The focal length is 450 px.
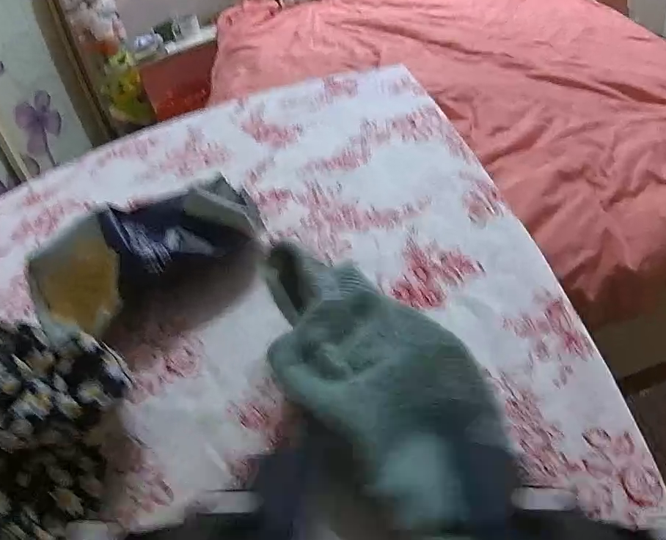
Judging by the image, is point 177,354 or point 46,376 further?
point 177,354

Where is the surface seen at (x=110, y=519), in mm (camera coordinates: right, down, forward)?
(-76, 79, 119)

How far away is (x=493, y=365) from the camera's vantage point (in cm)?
13.2

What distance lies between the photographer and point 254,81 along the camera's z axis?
1.072 meters

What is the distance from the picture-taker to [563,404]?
11.7 cm

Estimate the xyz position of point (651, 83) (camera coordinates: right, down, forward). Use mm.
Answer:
(695, -443, 766)

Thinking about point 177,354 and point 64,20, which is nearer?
point 177,354

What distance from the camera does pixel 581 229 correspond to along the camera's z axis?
0.488m

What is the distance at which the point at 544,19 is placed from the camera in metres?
1.156

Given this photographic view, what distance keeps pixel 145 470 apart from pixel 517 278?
146mm

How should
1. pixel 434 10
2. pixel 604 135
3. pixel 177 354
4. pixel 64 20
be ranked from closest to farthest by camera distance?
pixel 177 354 < pixel 604 135 < pixel 434 10 < pixel 64 20

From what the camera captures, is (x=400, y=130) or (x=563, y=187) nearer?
(x=400, y=130)

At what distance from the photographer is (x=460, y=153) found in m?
0.216

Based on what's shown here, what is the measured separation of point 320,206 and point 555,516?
0.164 m

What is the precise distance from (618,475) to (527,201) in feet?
1.591

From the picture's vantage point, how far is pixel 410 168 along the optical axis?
8.44 inches

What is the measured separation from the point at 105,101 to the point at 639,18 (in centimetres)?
307.2

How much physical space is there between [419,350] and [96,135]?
243.1cm

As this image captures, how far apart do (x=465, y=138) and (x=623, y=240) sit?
314 millimetres

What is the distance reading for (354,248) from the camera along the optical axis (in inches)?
7.14

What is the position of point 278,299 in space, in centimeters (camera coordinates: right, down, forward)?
(-1.8, 0.9, 14.8)

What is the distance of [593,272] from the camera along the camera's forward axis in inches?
18.26

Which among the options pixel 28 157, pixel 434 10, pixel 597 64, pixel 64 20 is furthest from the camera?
pixel 64 20
